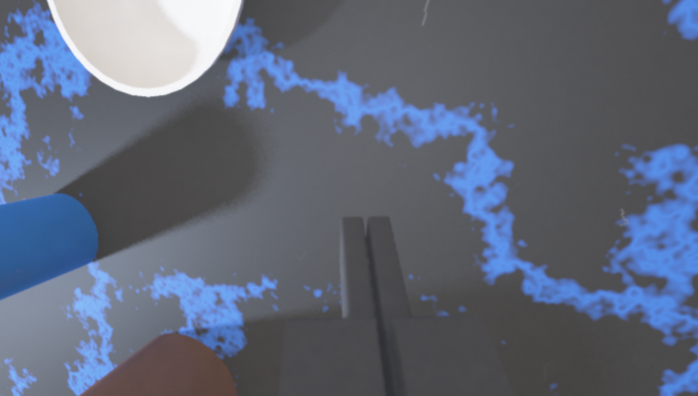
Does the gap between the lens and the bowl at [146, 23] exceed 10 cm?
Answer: Yes
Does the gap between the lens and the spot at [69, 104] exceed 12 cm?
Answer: Yes
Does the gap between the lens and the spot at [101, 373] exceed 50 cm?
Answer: No
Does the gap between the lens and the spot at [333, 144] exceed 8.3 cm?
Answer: Yes
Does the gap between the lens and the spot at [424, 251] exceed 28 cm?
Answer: No
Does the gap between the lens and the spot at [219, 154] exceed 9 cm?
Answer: Yes
